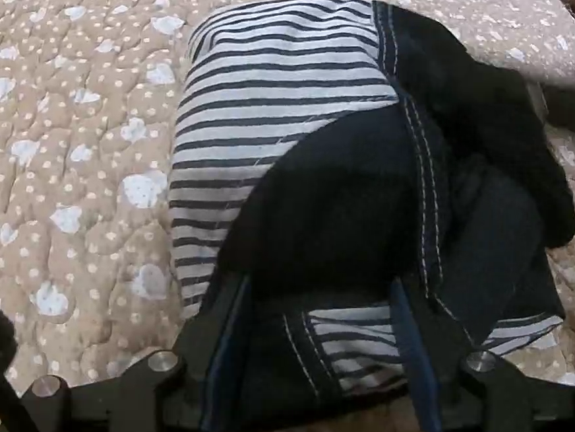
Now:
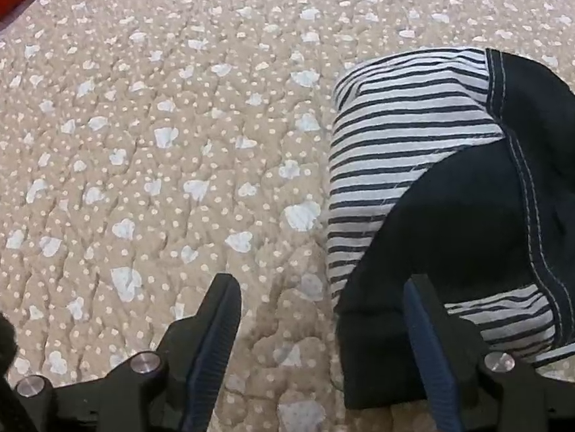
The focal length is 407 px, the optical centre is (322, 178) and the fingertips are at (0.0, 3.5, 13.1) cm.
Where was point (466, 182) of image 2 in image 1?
[349, 156]
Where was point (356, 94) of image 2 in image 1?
[212, 42]
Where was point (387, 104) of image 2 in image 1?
[251, 56]
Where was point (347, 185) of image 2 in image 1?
[193, 159]
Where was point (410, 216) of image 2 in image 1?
[275, 202]
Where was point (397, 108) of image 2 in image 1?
[265, 61]
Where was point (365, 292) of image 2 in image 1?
[216, 292]
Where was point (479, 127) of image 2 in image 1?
[367, 88]
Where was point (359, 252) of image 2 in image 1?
[213, 246]
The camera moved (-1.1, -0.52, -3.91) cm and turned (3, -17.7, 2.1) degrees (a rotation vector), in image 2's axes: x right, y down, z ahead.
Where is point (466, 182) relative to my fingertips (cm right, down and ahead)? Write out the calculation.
Match in image 1: (349, 156)
Lens distortion: too large to triangulate
Estimated depth ≈ 15.4 cm
Right of the camera ≈ 5.7 cm
Down from the camera ≈ 0.2 cm
From the fingertips = (right, down, depth) − fingertips = (5.7, 0.2, 15.4) − (0.0, 3.5, 13.1) = (5.7, -3.3, 2.3) cm
Between the fingers? no
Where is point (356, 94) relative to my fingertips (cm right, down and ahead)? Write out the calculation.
Match in image 1: (212, 42)
Lens distortion: too large to triangulate
Estimated depth ≈ 19.2 cm
Right of the camera = (x − centre x) × depth ÷ focal length = (356 − 322) × 19.2 ÷ 407 = 1.6 cm
Down from the camera = (y − centre y) × depth ÷ focal length = (94 − 178) × 19.2 ÷ 407 = -4.0 cm
From the fingertips = (right, down, depth) − fingertips = (1.6, -4.0, 19.2) − (0.0, 3.5, 13.1) = (1.6, -7.5, 6.1) cm
Between the fingers? no
